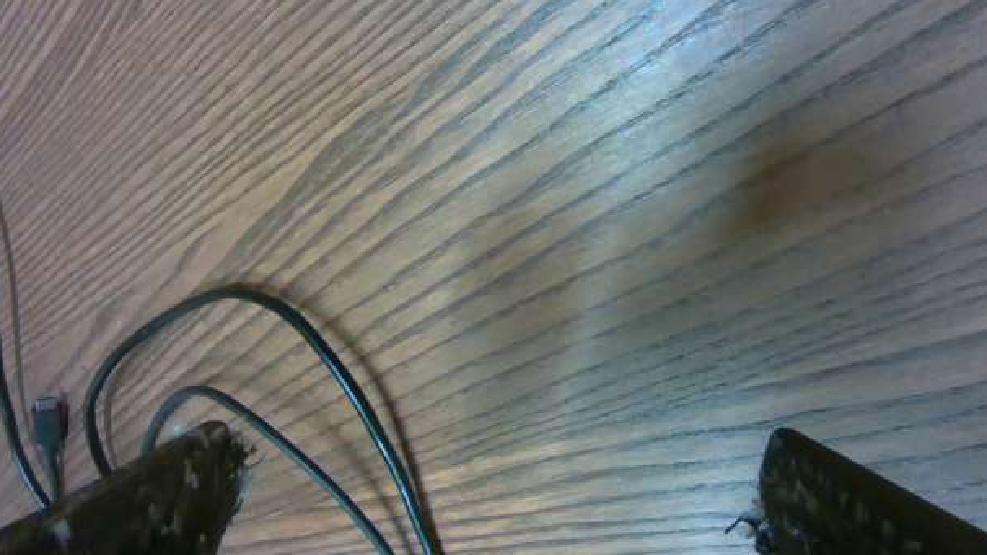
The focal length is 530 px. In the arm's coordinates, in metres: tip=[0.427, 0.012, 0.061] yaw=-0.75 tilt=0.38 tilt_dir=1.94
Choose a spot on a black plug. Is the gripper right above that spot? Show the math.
Black plug: pixel (51, 407)
Spot straight below the gripper: (587, 321)
Offset right in the picture ≈ -0.282 m
Offset up in the picture ≈ -0.089 m
Picture right, in the arm's axes = (cos(yaw), sin(yaw)) = (cos(-0.75), sin(-0.75)) = (0.732, -0.682)
Picture up, in the arm's axes = (-sin(yaw), cos(yaw)) = (0.682, 0.732)
Move = offset right × picture right + offset up × picture up = -0.282 × (0.732, -0.682) + (-0.089) × (0.682, 0.732) = (-0.267, 0.127) m
Target = tip + move = (0.427, 0.012) + (-0.267, 0.127) = (0.160, 0.139) m
Distance to move = √((-0.267)² + 0.127²) = 0.296 m
Lined up (within 0.02 m)? 0.296 ≥ 0.02, so no
